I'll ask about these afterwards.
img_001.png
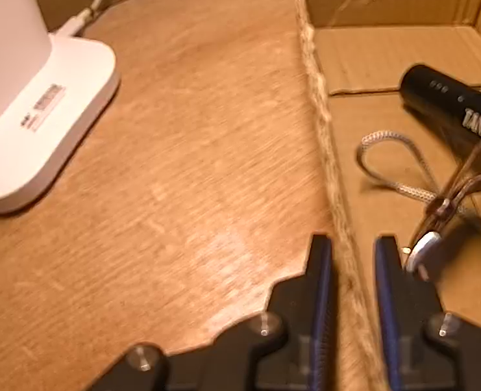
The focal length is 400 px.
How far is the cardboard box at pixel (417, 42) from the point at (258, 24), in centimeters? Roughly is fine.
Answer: around 9 cm
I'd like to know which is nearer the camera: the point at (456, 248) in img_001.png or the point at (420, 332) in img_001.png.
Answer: the point at (420, 332) in img_001.png
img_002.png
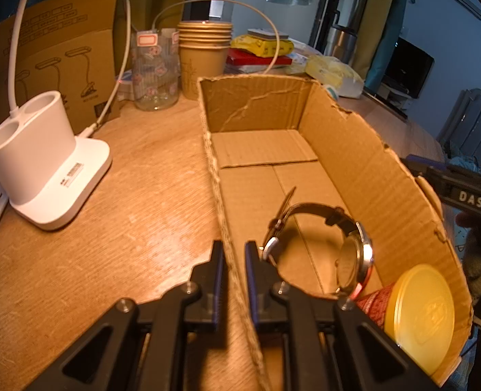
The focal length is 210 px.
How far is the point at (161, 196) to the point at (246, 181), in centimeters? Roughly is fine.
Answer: around 7 cm
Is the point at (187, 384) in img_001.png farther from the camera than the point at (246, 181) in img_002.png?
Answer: no
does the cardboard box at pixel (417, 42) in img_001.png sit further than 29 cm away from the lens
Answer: no
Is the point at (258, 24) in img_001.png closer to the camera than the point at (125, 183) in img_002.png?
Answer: no
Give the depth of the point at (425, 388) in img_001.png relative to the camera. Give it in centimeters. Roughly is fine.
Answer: around 6 cm
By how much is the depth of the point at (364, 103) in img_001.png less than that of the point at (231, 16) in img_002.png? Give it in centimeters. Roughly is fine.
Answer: 145 cm
